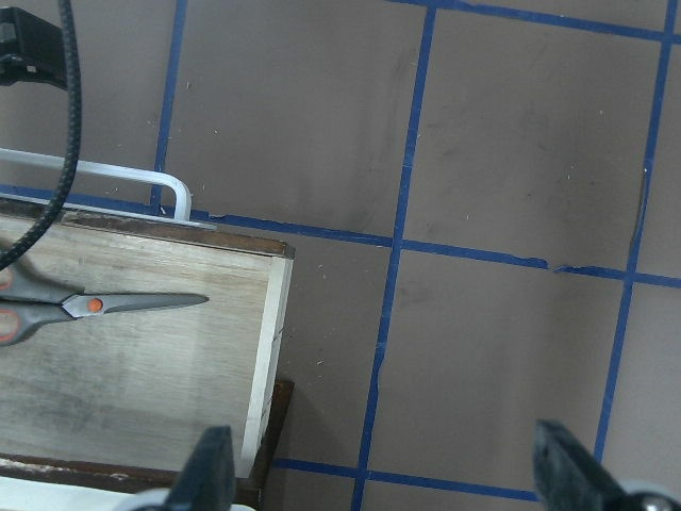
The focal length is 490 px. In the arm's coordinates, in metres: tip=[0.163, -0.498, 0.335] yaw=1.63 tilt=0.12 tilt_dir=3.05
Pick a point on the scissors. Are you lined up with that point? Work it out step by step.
Scissors: at (34, 302)
Going straight down, the gripper lands at: (352, 319)
Gap right in the picture ~ -0.238 m
Gap up in the picture ~ 0.033 m
Picture right, in the arm's axes = (cos(yaw), sin(yaw)) = (cos(1.63), sin(1.63)) = (-0.059, 0.998)
Picture up, in the arm's axes = (-sin(yaw), cos(yaw)) = (-0.998, -0.059)
Move = gap right * picture right + gap up * picture up = -0.238 * (-0.059, 0.998) + 0.033 * (-0.998, -0.059) = (-0.019, -0.239) m
Goal = tip + move = (0.163, -0.498) + (-0.019, -0.239) = (0.144, -0.737) m
Length of the move = sqrt((-0.019)**2 + (-0.239)**2) = 0.240 m
Lined up (within 0.02 m)? 0.240 >= 0.02, so no
